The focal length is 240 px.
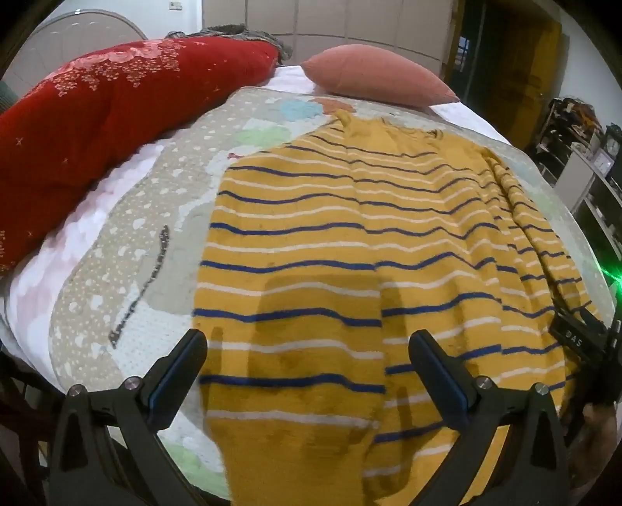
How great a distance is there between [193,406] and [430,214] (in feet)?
0.848

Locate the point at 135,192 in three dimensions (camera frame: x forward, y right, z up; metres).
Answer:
(0.235, -0.218, 0.086)

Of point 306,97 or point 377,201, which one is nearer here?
point 377,201

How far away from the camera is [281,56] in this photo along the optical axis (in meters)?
0.946

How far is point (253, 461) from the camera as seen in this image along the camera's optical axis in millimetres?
88

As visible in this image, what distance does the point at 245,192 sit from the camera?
0.692 feet

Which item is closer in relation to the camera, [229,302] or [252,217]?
[229,302]

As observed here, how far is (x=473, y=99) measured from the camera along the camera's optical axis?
78.74 inches

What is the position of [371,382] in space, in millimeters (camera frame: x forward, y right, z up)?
(116, 35, -66)

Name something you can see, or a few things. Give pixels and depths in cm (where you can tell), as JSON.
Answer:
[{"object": "yellow sweater", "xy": [350, 241], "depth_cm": 17.7}, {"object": "bed", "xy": [46, 280]}, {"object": "dotted mat", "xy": [128, 249], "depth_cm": 18.0}, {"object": "red blanket", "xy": [97, 129]}]

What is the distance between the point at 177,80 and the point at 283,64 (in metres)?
1.126

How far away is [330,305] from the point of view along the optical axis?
0.463 ft

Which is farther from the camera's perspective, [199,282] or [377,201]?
[377,201]

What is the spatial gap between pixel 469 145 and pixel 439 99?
0.225 m

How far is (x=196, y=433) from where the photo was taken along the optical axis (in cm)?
10.4

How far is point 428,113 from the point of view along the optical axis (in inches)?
20.79

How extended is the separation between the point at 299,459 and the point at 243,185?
0.220 m

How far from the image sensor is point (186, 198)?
8.98 inches
